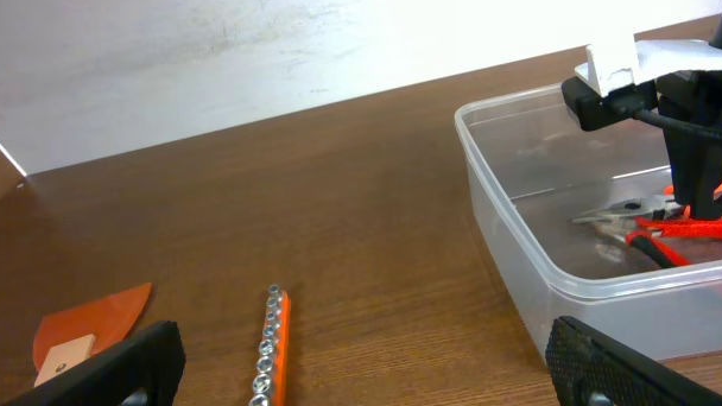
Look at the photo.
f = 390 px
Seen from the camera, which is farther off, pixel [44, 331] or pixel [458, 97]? pixel [458, 97]
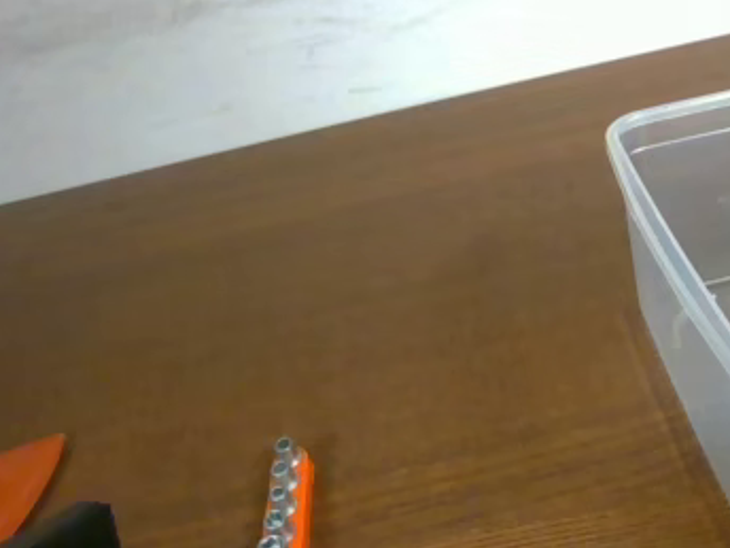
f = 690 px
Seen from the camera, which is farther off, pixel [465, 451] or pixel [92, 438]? pixel [92, 438]
